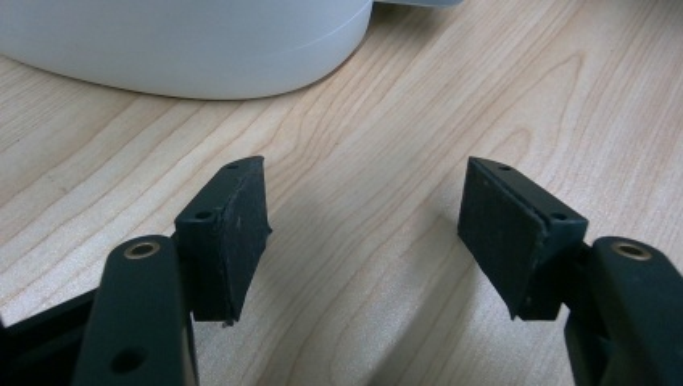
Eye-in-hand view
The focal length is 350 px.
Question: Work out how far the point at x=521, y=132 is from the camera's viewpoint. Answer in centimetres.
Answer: About 12.4 cm.

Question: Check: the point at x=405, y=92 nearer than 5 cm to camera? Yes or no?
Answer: No.

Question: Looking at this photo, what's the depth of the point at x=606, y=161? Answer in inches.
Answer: About 4.7 in.

